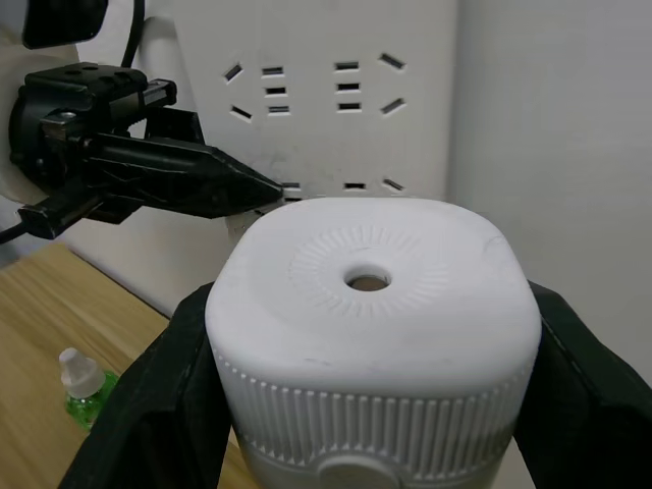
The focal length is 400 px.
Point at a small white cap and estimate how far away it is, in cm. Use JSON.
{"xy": [83, 377], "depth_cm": 34.2}
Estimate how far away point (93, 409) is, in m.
0.341
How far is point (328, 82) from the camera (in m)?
0.133
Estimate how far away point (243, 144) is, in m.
0.153
